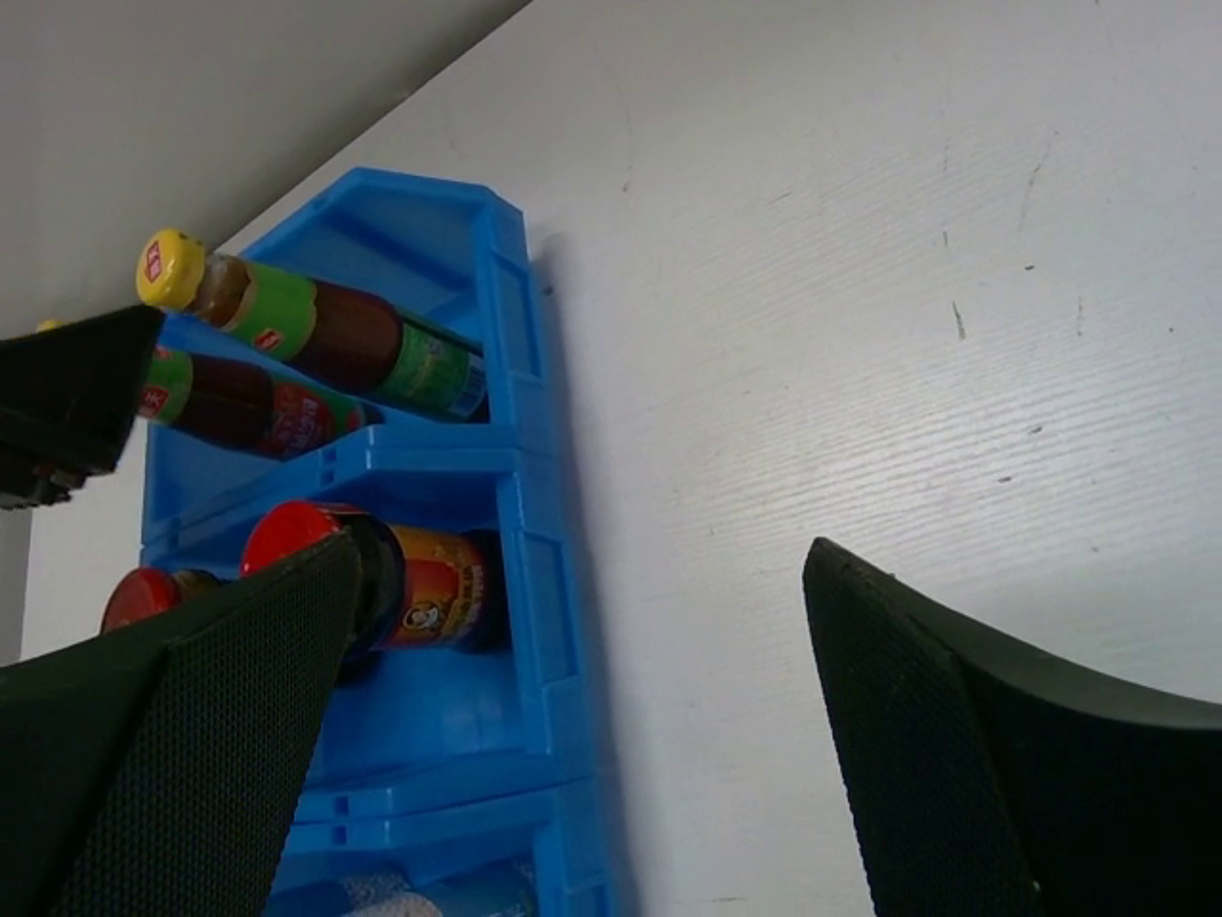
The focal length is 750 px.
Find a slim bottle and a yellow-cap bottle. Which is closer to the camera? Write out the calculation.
Slim bottle: pixel (333, 333), depth ≈ 34.8 cm
Yellow-cap bottle: pixel (172, 262), depth ≈ 29.2 cm
Comparison: 29.2 < 34.8
Answer: yellow-cap bottle
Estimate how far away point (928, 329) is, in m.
0.315
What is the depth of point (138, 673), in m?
0.081
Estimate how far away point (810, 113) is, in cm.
36.6
